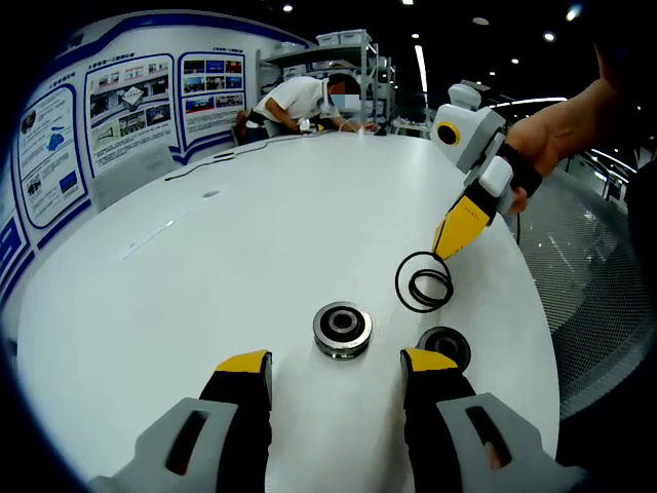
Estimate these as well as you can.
Q: Estimate the distance between the camera and the person located at (297, 97). Roughly is fine.
A: approx. 1.22 meters
Q: How far away from the viewer does the spot at pixel (344, 153) sit? Roughly is fine.
A: approx. 0.71 meters
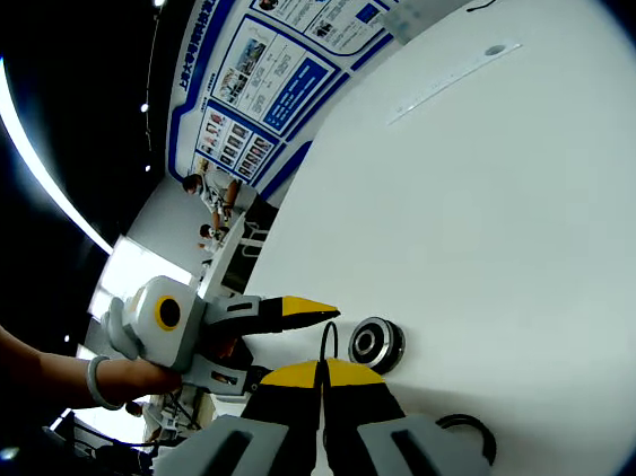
Q: Estimate the distance between the camera and the metal wheel located at (376, 344). Roughly is fine.
A: approx. 0.15 meters
Q: How far away from the viewer does the spot at pixel (176, 165) sit? Roughly is fine.
A: approx. 3.56 meters
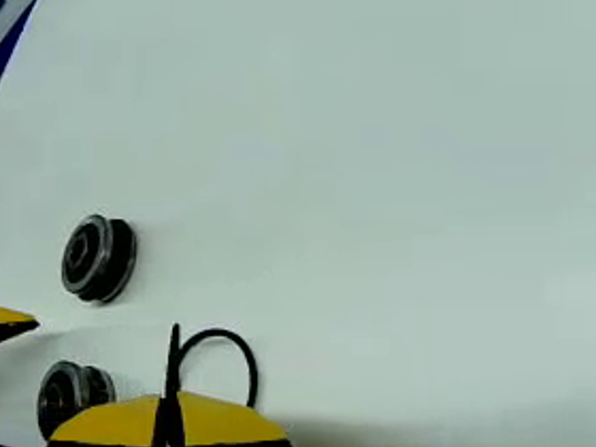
Q: Estimate the distance between the camera and the spot at pixel (262, 407). Roughly is fine.
A: approx. 0.14 meters
Q: How far away from the viewer does the spot at pixel (13, 424) sit? Roughly is fine.
A: approx. 0.22 meters
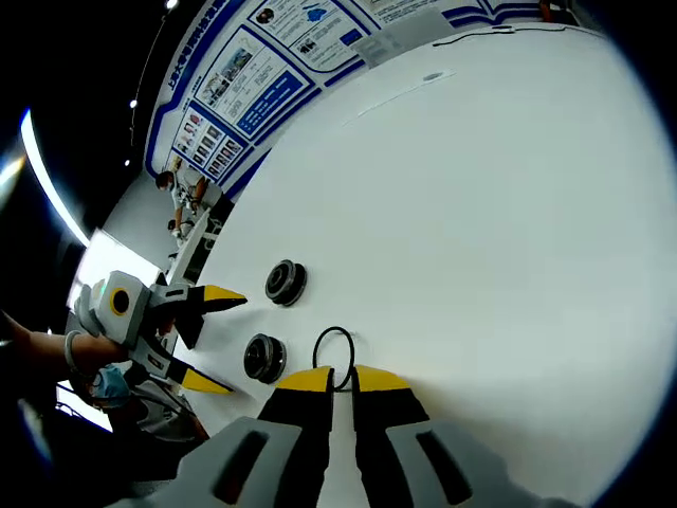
Q: Estimate the distance between the camera and the spot at pixel (363, 270). Roughly is fine.
A: approx. 0.17 meters
Q: How far away from the viewer does the spot at pixel (412, 126) sit? Roughly is fine.
A: approx. 0.23 meters
